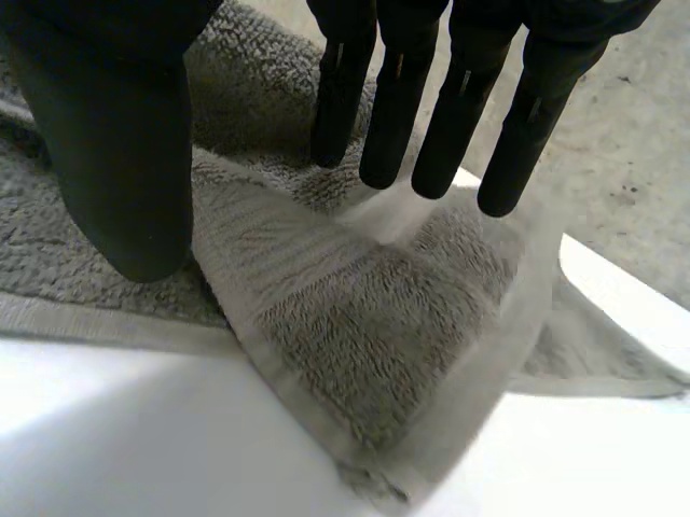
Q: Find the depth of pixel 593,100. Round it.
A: Roughly 18 inches from the viewpoint.
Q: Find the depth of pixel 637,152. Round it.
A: Roughly 18 inches from the viewpoint.
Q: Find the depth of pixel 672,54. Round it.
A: Roughly 16 inches from the viewpoint.
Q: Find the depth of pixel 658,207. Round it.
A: Roughly 18 inches from the viewpoint.
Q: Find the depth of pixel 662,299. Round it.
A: Roughly 17 inches from the viewpoint.
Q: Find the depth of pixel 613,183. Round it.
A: Roughly 18 inches from the viewpoint.
